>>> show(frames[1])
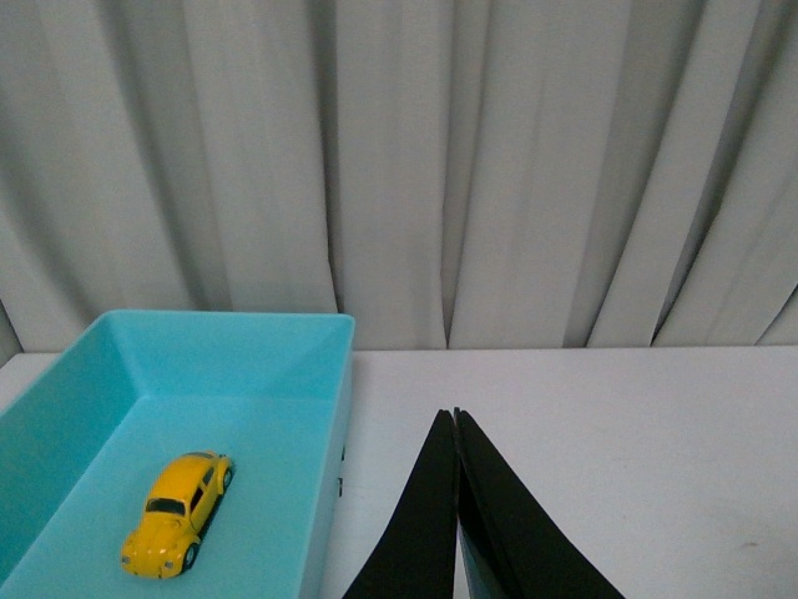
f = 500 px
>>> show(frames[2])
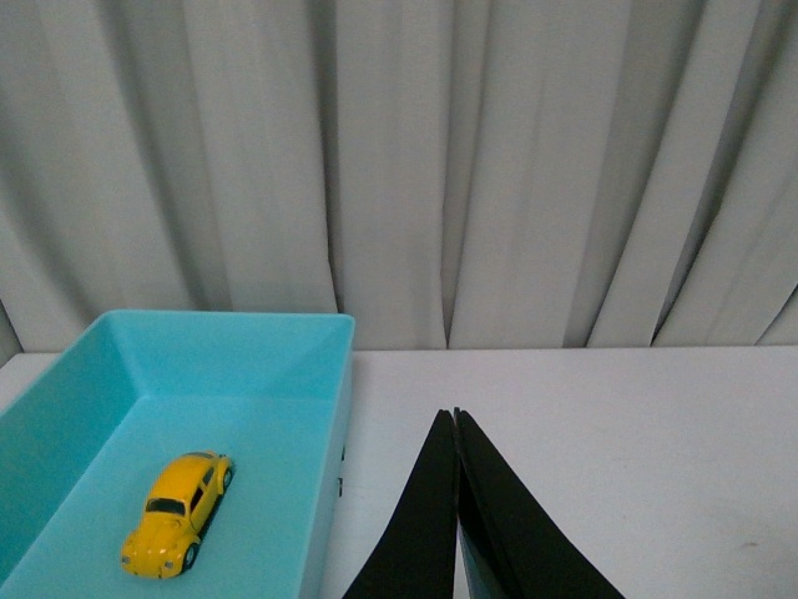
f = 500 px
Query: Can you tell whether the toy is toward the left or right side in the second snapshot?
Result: left
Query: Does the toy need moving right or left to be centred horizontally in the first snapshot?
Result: right
